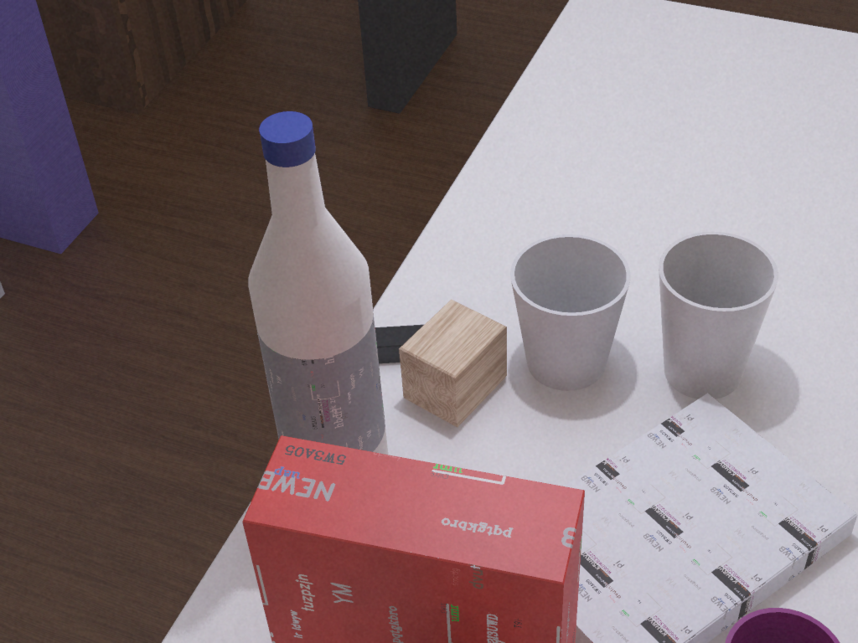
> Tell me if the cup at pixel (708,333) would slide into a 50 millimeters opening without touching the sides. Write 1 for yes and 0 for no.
0
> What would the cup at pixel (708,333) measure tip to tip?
124 millimeters
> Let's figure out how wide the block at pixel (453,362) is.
88 millimeters
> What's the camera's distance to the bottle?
777 millimeters
